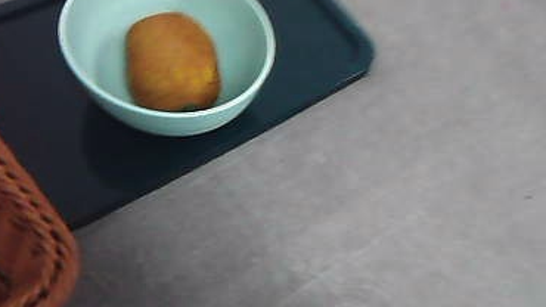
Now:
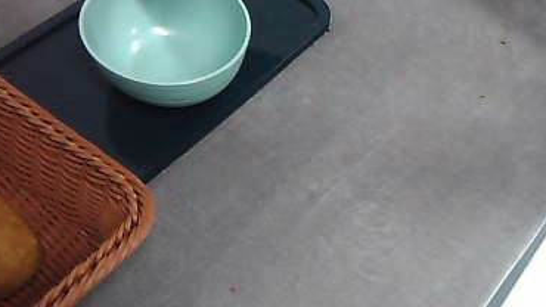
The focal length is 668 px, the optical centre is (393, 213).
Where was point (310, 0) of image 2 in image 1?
[354, 36]
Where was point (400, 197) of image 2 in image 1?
[400, 305]
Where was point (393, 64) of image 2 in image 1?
[433, 134]
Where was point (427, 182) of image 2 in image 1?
[437, 293]
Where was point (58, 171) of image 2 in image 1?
out of view
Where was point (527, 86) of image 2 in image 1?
out of view
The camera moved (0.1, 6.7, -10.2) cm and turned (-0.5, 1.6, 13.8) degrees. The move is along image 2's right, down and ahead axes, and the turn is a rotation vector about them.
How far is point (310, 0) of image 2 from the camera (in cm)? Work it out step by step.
Match in image 1: (354, 36)
Lens distortion: small
With the camera's turn undone = (354, 36) rotated by (0.5, -1.6, -13.8) degrees = (293, 46)
Disparity in y = 46 − 0 = 46 px
Pixels from centre = 46 − 213 = -167 px
Depth = (focal length × move down − pixels from centre × move ahead) / disparity = (668 × 6.7 − (-167) × (-10.2)) / 46 = (4475.6 − 1703.4) / 46 = 2772.2 / 46 = 60.3 cm
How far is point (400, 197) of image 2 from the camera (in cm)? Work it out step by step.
Match in image 1: (400, 305)
Lens distortion: small
With the camera's turn undone = (400, 305) rotated by (0.5, -1.6, -13.8) degrees = (403, 297)
Disparity in y = 297 − 197 = 100 px
Pixels from centre = 297 − 213 = 84 px
Depth = (focal length × move down − pixels from centre × move ahead) / disparity = (668 × 6.7 − 84 × (-10.2)) / 100 = (4475.6 − (-856.8)) / 100 = 5332.4 / 100 = 53.3 cm
